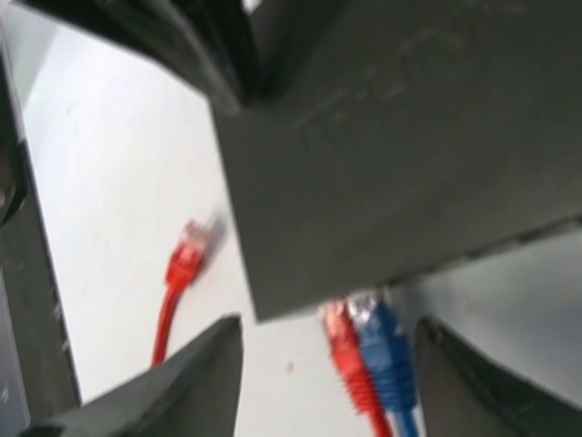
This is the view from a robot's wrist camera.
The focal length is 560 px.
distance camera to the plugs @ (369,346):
0.162 m.
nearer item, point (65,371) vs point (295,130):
Point (295,130).
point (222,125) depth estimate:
0.206 m.
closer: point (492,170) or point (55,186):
Point (492,170).
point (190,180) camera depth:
0.275 m.
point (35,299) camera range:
0.469 m.
